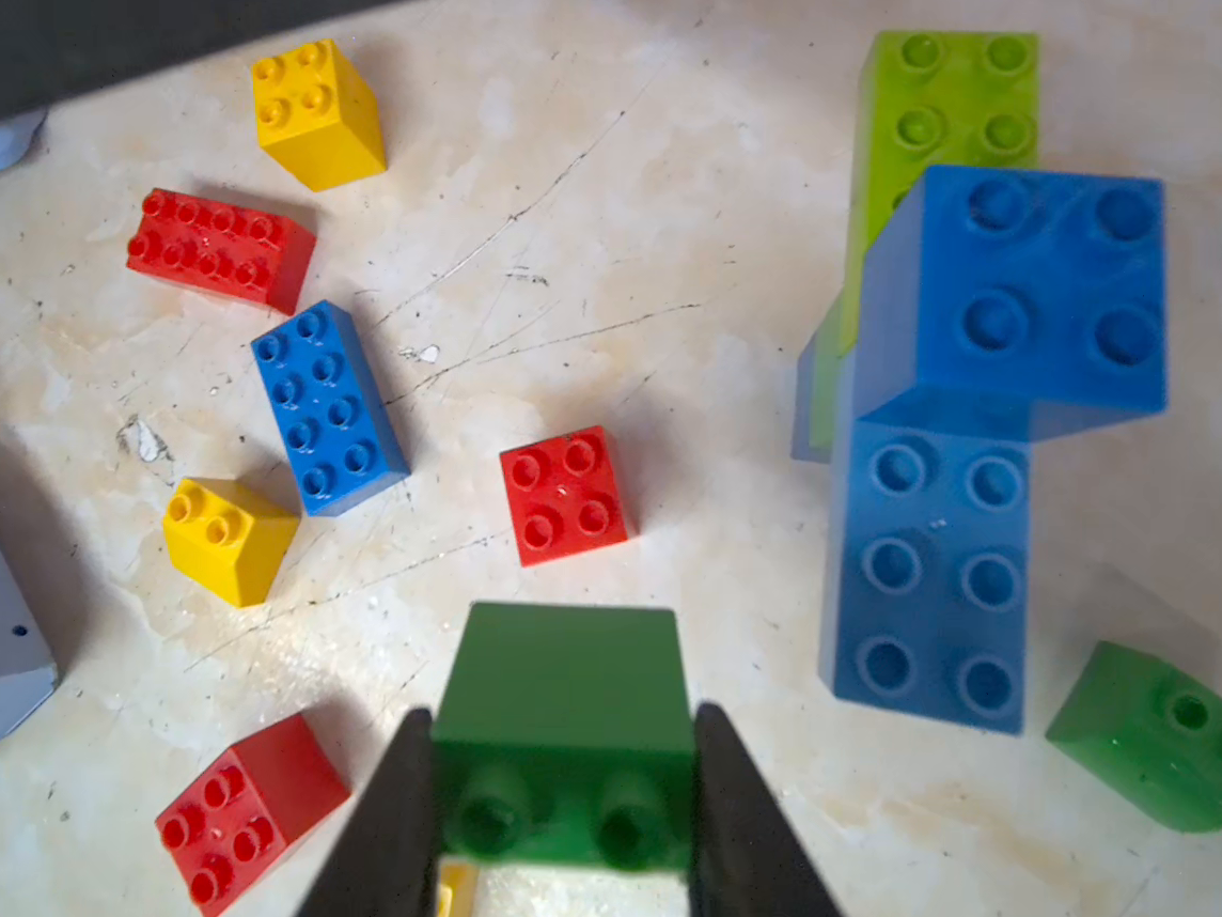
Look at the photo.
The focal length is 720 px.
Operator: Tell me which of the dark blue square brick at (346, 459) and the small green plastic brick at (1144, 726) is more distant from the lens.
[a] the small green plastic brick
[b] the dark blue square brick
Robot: b
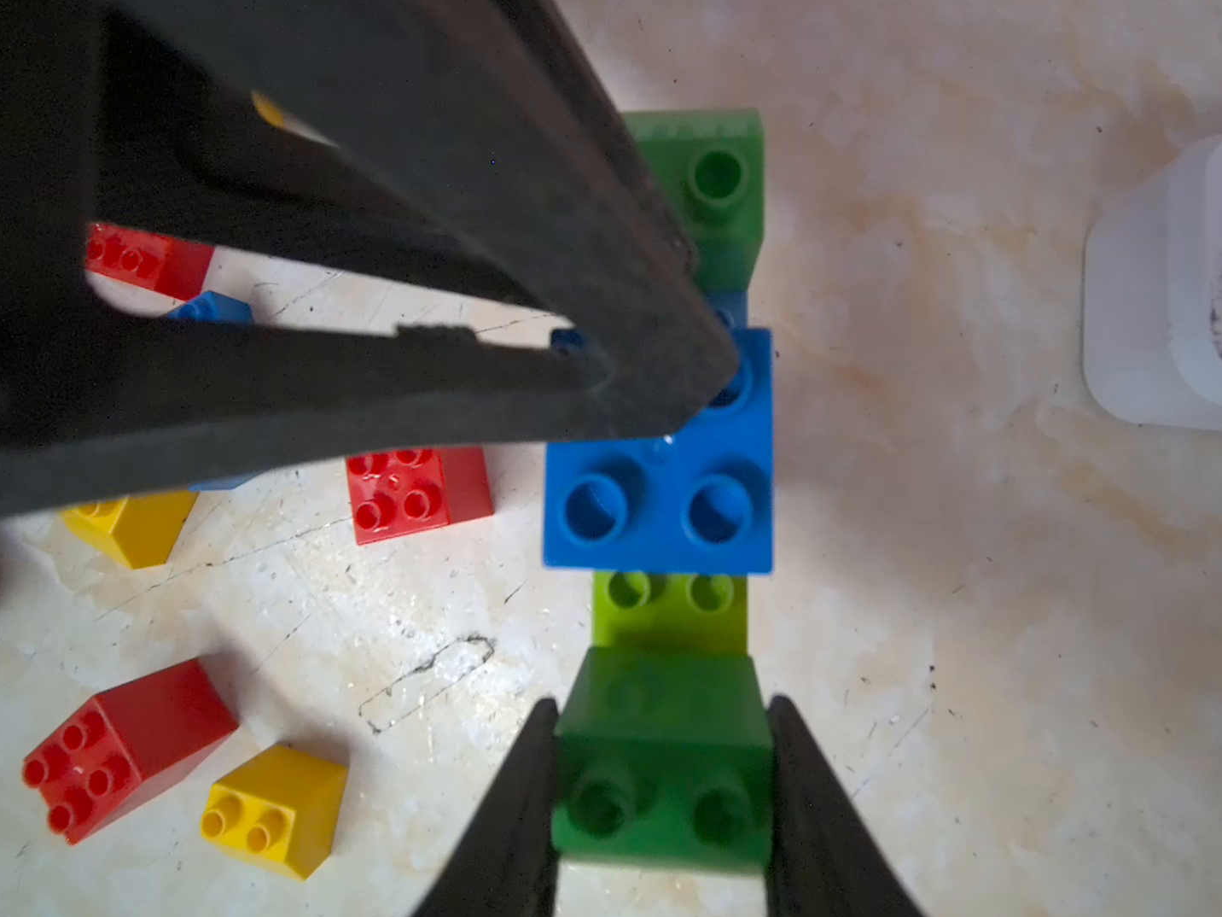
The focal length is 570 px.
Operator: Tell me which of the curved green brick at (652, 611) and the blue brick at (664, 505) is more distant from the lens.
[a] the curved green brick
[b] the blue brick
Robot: a
